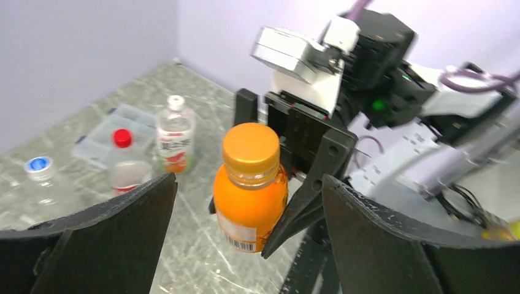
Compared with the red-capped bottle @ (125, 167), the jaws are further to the right in the image.
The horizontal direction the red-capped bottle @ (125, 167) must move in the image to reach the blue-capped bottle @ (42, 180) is left.
